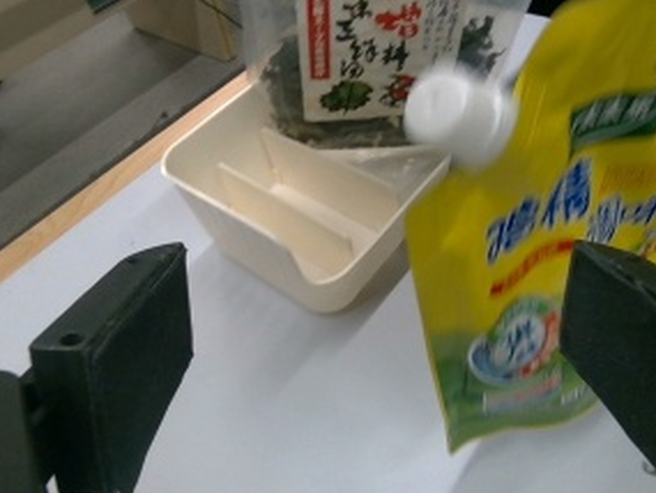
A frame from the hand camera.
depth difference (point <376, 229> farther than point <650, 353>): 29.8 cm
depth difference (point <194, 448> farther than point <606, 213>): 12.2 cm
depth difference (point <33, 330> farther than point <431, 392>): 6.9 cm
point <247, 150> z-depth: 38.5 cm
distance from point <606, 213> to point <650, 353>: 11.9 cm
